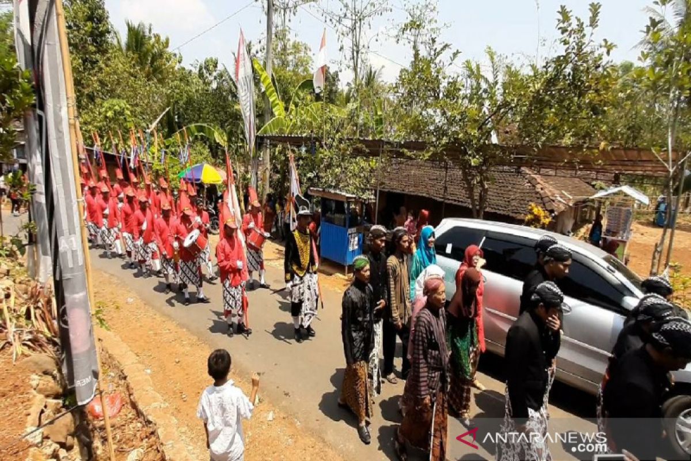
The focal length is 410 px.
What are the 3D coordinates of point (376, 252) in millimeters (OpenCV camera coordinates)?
(379, 273, 5031)

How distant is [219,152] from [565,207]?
15184mm

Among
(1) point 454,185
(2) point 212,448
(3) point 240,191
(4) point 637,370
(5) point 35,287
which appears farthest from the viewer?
(1) point 454,185

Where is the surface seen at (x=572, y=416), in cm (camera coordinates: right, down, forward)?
(264, 216, 475)

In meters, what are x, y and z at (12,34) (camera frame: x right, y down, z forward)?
(-3.01, -1.77, 3.69)

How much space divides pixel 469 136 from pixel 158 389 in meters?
6.67

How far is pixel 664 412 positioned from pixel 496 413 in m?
1.56

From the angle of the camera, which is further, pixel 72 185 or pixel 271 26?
pixel 271 26

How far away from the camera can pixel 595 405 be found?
4.99 metres

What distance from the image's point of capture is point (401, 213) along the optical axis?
10.7 metres

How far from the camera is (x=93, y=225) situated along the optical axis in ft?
36.7

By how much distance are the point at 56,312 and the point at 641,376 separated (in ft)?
13.3

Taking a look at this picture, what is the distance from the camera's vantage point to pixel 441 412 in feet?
11.6

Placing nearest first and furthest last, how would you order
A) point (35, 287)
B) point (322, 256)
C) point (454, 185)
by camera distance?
point (35, 287) < point (322, 256) < point (454, 185)

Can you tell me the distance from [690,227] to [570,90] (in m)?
21.6

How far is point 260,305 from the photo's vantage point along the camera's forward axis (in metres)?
7.80

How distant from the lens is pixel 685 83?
4930mm

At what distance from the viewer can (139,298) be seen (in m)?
7.88

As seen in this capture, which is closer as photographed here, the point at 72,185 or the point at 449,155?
the point at 72,185

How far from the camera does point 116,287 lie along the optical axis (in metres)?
8.47

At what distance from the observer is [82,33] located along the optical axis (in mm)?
18562

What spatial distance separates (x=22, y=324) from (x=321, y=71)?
32.2 ft
